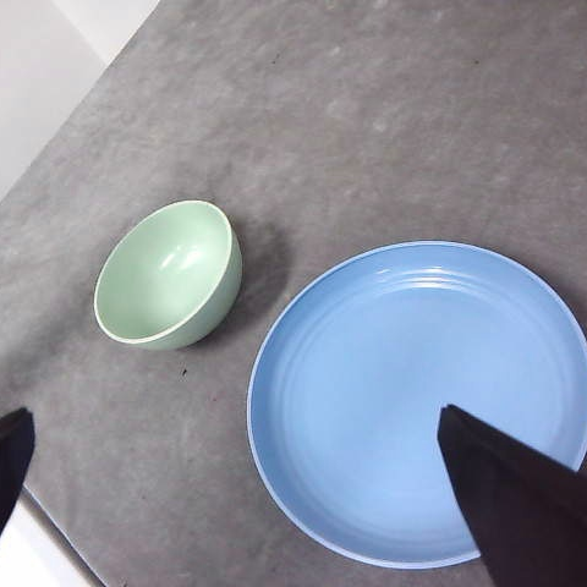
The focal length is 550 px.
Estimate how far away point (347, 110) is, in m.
0.508
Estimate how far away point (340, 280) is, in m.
0.386
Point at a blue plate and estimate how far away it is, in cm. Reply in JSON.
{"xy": [412, 329], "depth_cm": 35.8}
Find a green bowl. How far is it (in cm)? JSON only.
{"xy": [168, 284], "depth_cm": 51.1}
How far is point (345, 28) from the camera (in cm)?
57.6
